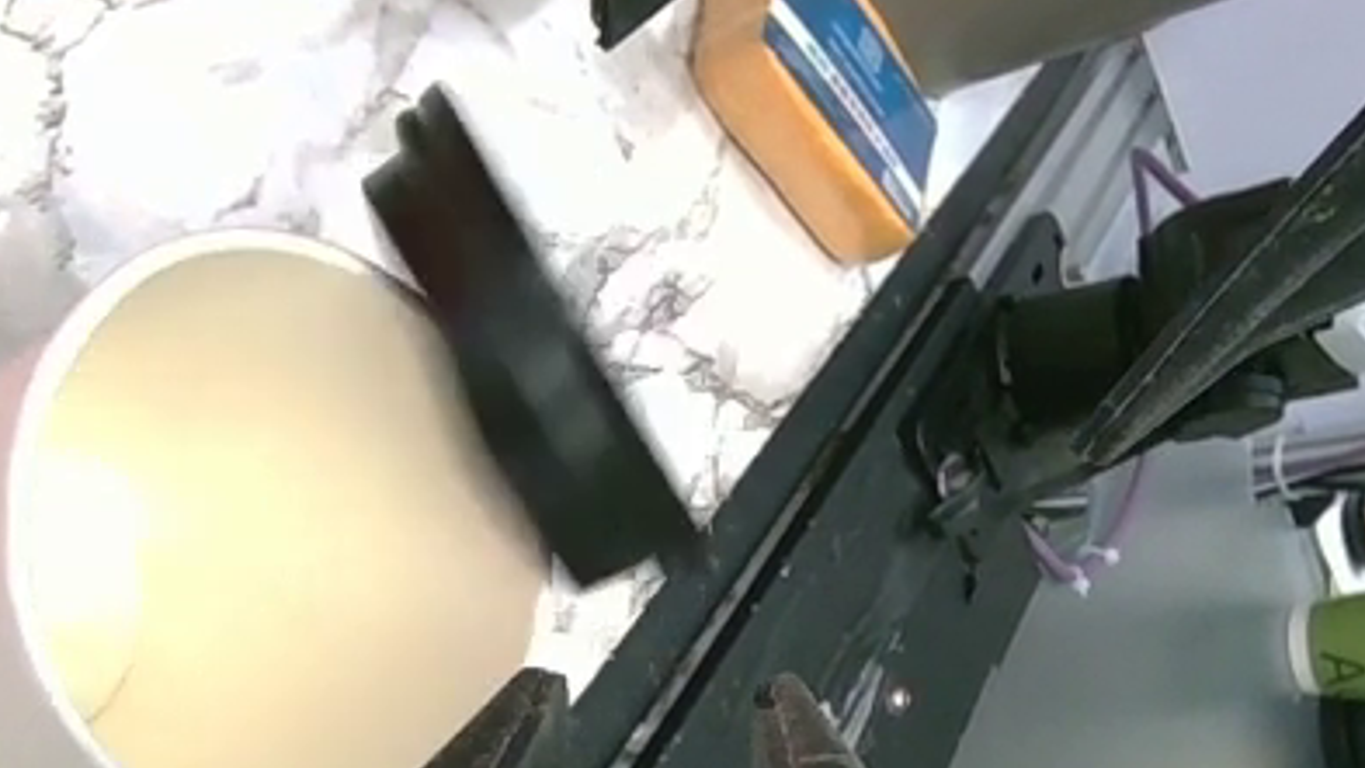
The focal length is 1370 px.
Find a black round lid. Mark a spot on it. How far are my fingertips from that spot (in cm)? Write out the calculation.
Where the fingertips would meet: at (655, 699), depth: about 14.9 cm
Black round lid: at (560, 439), depth: about 20.9 cm
Ahead = object depth - fingertip depth = 20.9 - 14.9 = 6.0 cm
Right of the fingertips: about -1.7 cm
Down from the fingertips: about -3.2 cm
Total distance = sqrt(ahead^2 + right^2 + down^2) = sqrt(6.0^2 + (-1.7)^2 + (-3.2)^2) = 7.0 cm
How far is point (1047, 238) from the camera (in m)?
0.666
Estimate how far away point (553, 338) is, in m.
0.207
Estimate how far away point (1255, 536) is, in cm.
87.7
